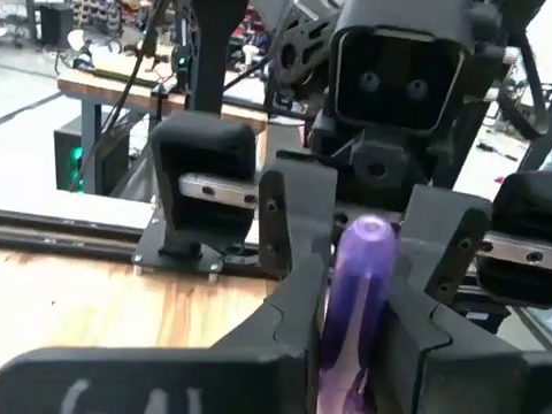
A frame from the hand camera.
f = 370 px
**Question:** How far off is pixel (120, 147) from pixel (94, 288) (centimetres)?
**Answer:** 176.3 cm

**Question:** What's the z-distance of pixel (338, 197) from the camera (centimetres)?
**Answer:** 16.1 cm

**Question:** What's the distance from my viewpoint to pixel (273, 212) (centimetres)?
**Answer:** 14.6 cm

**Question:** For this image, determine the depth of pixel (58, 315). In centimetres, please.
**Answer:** 47.5 cm

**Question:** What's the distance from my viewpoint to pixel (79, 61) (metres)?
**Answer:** 1.719 m

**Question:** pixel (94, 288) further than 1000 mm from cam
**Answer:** No

